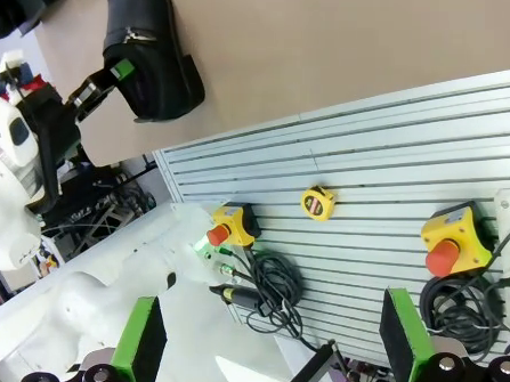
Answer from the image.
At the same range, which of the black glossy shoe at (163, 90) or the yellow tape measure would return more points to a depth camera? -> The black glossy shoe
Would a sleeve tailored to the yellow tape measure be too loose on the black glossy shoe? -> No
If a pointer moved straight across the picture from left to right, would it pass the yellow tape measure before the black glossy shoe? -> No
If the black glossy shoe were knocked straight sideways toward the farther of the photo's left and right edges, which edge would it head for, right or left? -> Right
